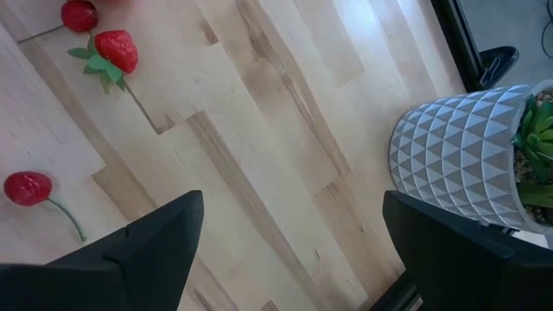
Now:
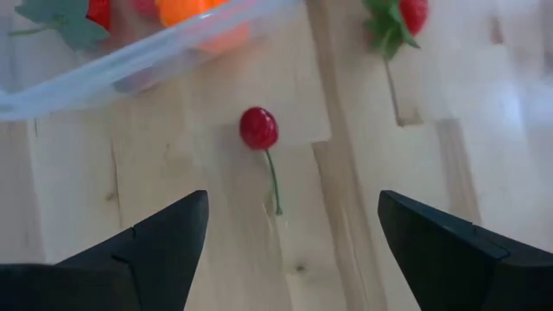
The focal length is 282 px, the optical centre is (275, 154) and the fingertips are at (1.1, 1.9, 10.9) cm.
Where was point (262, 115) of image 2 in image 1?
[25, 179]
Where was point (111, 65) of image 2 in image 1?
out of view
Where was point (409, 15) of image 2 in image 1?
[115, 58]
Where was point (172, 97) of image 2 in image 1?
out of view
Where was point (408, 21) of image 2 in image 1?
[116, 63]
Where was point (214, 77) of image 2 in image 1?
out of view
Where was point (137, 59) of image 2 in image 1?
out of view
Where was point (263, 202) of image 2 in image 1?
[70, 237]
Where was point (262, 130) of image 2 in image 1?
[31, 190]
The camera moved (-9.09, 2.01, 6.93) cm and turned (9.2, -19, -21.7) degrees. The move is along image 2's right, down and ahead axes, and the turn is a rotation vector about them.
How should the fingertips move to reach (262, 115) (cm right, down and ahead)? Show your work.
Match in image 1: (25, 179)
Lens distortion: small
With the camera's turn undone = (25, 179) rotated by (-9.2, 19, 21.7) degrees = (155, 154)
Disparity in x = 155 - 262 = -107 px
Pixels from centre = 155 - 275 = -120 px
Depth = (focal length * move right - pixels from centre * move ahead) / disparity = (282 * (-9.09) - (-120) * 6.93) / (-107) = (-2563.38 - (-831.6)) / (-107) = -1731.78 / (-107) = 16.2 cm
Right of the camera = (x - centre x) * depth / focal length = (262 - 275) * 16.2 / 282 = -0.7 cm
Down from the camera = (y - centre y) * depth / focal length = (115 - 154) * 16.2 / 282 = -2.2 cm
From the fingertips = (right, down, depth) - fingertips = (-0.7, -2.2, 16.2) - (1.1, 1.9, 10.9) = (-1.8, -4.1, 5.3) cm
Between the fingers? no
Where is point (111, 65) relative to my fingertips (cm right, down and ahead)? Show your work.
Match in image 1: out of view, so can't triangulate
Depth by eye ~ 10.3 cm
Right of the camera = (x - centre x) * depth / focal length = (111 - 275) * 10.3 / 282 = -6.0 cm
Down from the camera = (y - centre y) * depth / focal length = (65 - 154) * 10.3 / 282 = -3.3 cm
From the fingertips = (right, down, depth) - fingertips = (-6.0, -3.3, 10.3) - (1.1, 1.9, 10.9) = (-7.1, -5.2, -0.6) cm
Between the fingers? no
